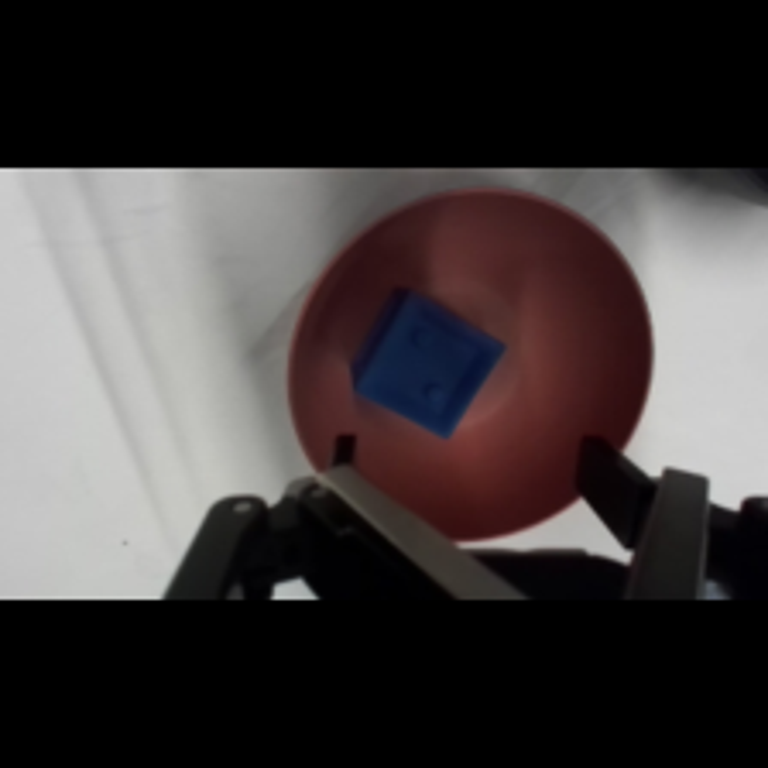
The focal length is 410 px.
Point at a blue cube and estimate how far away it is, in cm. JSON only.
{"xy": [430, 361], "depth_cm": 21.3}
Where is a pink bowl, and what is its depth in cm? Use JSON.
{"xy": [567, 327], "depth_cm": 23.3}
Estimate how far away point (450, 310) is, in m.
0.242
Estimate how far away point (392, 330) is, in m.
0.207
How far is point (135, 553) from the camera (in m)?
0.286
